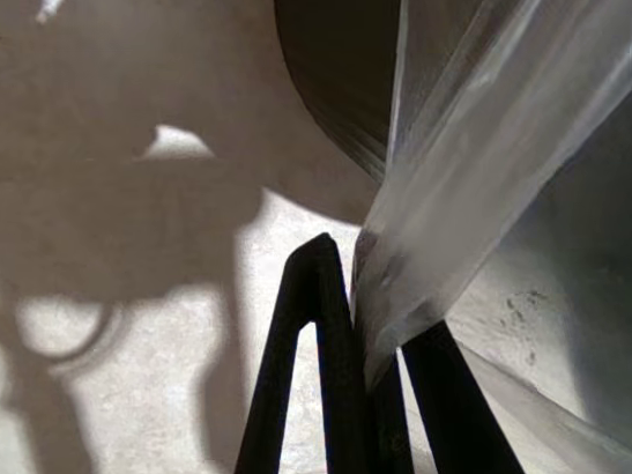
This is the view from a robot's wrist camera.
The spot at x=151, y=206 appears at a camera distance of 37 cm.
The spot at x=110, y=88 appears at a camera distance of 34 cm.
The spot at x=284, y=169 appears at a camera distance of 38 cm.
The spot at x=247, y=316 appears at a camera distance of 40 cm.
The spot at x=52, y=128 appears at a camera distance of 34 cm.
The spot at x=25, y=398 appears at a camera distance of 37 cm.
